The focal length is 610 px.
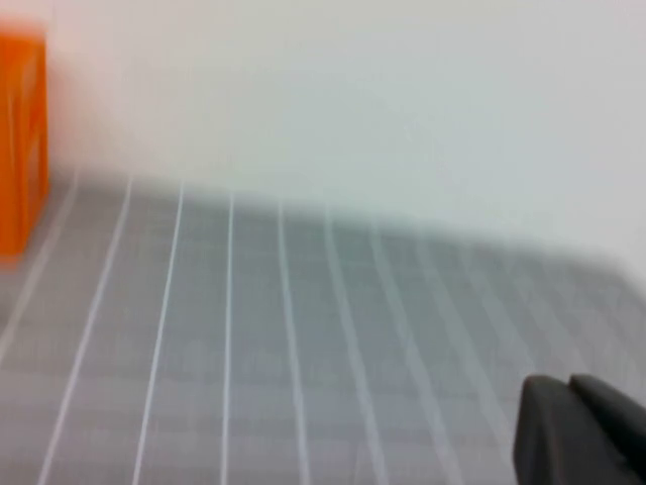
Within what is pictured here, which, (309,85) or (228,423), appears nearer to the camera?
(228,423)

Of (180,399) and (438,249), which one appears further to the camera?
(438,249)

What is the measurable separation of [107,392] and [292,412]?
0.385 ft

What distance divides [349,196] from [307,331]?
22.2 cm

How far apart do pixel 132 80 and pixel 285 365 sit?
31.5cm

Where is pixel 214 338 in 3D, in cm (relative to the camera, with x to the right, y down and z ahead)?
(-7.7, 6.0, 44.6)

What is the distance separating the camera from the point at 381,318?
1.677ft

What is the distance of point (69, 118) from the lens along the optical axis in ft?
1.915

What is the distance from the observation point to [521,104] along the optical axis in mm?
619

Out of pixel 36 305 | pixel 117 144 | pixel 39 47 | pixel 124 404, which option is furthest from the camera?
pixel 117 144

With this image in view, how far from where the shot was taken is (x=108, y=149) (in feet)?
1.978

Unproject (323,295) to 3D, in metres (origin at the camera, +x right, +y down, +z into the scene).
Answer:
(0.002, 0.033, 0.519)

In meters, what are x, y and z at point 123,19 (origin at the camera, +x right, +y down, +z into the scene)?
(-0.175, -0.210, 0.548)

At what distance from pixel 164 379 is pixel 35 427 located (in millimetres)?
80

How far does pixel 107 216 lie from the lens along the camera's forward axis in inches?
21.34

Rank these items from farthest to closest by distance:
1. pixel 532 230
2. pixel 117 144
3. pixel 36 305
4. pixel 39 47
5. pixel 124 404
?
pixel 532 230 → pixel 117 144 → pixel 39 47 → pixel 36 305 → pixel 124 404

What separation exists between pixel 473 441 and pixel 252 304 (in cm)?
19.3

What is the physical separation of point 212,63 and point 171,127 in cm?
7.5

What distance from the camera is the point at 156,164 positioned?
0.616 metres

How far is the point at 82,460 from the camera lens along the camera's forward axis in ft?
1.123

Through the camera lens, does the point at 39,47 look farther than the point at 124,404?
Yes

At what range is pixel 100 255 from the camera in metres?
0.496

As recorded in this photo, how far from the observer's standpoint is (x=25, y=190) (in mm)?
460
